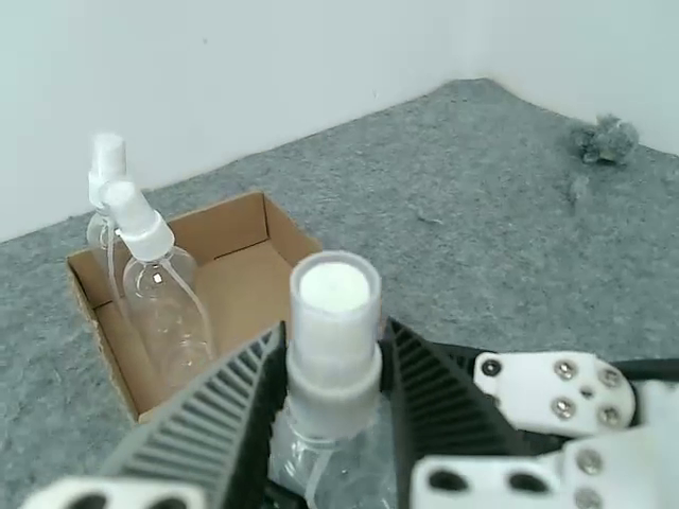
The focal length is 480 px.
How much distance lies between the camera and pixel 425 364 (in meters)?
0.106

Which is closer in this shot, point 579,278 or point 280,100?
point 579,278

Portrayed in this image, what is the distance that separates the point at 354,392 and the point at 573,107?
694 millimetres

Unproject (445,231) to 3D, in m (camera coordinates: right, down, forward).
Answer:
(0.104, -0.025, 0.462)

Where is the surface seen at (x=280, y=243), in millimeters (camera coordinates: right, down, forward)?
(-50, -12, 416)

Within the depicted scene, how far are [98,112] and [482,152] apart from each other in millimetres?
422

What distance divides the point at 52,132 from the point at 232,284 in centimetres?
20.8

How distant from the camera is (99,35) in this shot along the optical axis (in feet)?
1.314

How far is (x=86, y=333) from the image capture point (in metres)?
0.353

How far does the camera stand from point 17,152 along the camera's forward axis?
15.96 inches

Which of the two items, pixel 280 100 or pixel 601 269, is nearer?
pixel 601 269

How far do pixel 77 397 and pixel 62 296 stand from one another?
106 mm

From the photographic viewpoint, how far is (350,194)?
50.6 centimetres

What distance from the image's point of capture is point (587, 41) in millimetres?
628

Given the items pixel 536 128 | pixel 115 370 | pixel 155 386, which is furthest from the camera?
pixel 536 128

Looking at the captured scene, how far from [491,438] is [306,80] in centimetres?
54.2

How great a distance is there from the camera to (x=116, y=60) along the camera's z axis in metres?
0.420

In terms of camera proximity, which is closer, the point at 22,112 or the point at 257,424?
the point at 257,424

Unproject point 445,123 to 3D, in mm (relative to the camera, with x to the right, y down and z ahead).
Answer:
(145, -181, 647)

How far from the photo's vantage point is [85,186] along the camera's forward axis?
18.00 inches

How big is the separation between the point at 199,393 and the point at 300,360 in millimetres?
26

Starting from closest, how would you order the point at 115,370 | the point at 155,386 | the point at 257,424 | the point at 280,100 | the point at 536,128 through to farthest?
the point at 257,424 < the point at 115,370 < the point at 155,386 < the point at 280,100 < the point at 536,128

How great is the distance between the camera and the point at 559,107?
693mm
